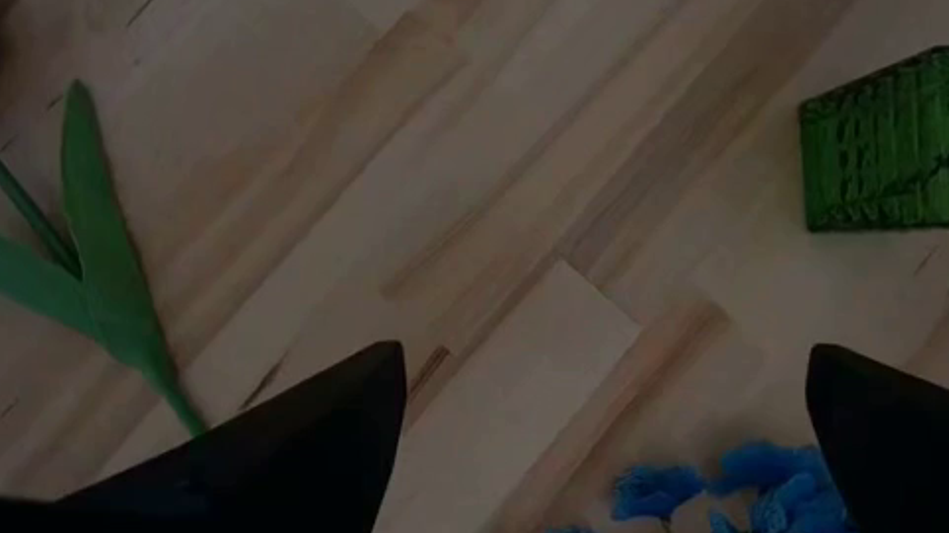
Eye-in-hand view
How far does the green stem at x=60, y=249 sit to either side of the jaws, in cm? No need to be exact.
Left by 17 cm.
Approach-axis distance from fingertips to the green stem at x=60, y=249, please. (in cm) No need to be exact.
Approx. 9 cm.
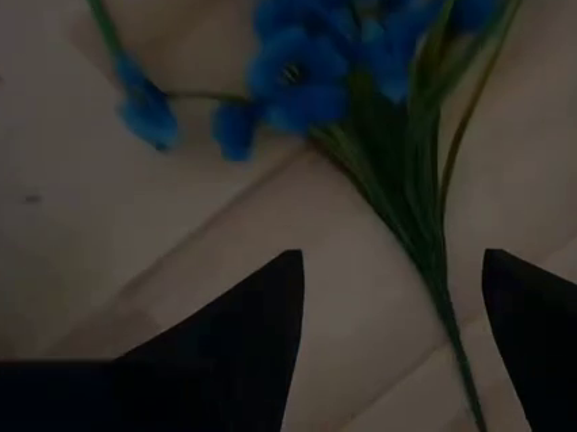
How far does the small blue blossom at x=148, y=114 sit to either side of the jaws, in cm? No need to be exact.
Left by 9 cm.
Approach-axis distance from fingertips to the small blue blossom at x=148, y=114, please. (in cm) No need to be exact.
Approx. 8 cm.
